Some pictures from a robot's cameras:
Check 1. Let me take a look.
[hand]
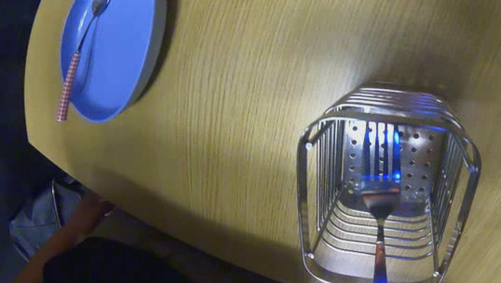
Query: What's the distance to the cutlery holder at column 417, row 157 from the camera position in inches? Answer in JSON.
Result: {"answer_in": 7.1}
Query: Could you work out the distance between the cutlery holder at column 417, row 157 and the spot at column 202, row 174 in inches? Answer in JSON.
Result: {"answer_in": 8.0}
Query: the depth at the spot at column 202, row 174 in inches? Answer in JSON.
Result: {"answer_in": 12.0}
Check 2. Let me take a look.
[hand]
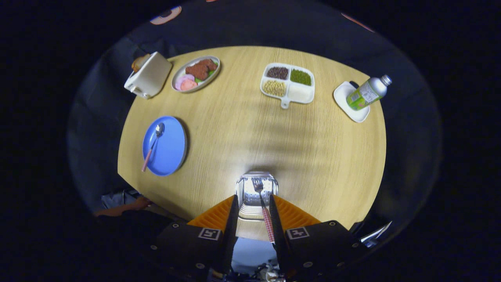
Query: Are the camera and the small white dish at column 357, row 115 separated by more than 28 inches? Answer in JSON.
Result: {"answer": false}
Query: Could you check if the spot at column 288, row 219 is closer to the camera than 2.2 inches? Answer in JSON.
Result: {"answer": false}
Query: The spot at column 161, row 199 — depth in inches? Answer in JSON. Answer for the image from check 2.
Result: {"answer_in": 12.6}
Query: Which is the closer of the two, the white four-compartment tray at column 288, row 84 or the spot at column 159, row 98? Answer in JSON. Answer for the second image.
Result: {"answer": "white four-compartment tray at column 288, row 84"}
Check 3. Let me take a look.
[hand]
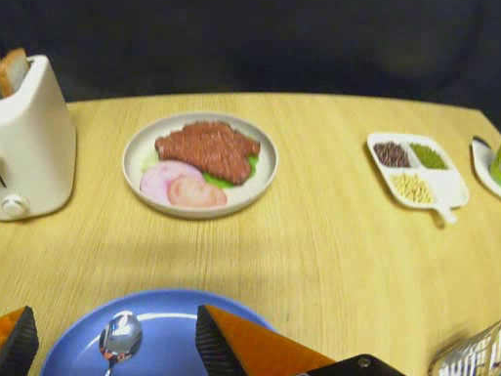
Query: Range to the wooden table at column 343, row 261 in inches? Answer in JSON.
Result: {"answer_in": 13.1}
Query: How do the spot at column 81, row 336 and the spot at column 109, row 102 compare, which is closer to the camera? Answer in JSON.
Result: {"answer": "spot at column 81, row 336"}
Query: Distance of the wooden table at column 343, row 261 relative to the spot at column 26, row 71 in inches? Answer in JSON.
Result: {"answer_in": 18.1}
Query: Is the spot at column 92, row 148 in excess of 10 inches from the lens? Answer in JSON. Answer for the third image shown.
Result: {"answer": true}
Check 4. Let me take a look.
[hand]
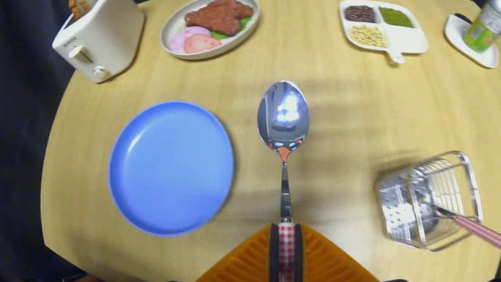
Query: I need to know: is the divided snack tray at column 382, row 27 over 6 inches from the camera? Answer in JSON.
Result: {"answer": true}
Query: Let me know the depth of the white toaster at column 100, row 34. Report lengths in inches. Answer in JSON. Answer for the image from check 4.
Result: {"answer_in": 12.6}
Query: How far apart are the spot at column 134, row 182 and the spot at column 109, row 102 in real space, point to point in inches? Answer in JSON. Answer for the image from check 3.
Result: {"answer_in": 11.0}
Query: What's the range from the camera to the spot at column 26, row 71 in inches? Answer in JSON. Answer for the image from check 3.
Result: {"answer_in": 12.0}
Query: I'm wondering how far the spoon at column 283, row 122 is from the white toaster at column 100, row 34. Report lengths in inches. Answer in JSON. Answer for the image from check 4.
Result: {"answer_in": 15.4}
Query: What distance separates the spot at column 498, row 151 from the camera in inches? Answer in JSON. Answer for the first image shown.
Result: {"answer_in": 6.2}
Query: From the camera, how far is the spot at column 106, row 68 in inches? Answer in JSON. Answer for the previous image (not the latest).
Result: {"answer_in": 24.1}
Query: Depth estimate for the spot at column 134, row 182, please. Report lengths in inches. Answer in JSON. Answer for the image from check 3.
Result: {"answer_in": 15.2}
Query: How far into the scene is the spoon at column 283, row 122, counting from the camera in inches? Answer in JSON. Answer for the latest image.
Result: {"answer_in": 6.8}
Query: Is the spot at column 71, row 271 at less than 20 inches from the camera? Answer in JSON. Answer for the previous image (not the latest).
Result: {"answer": true}
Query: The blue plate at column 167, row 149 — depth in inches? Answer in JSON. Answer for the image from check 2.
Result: {"answer_in": 13.2}
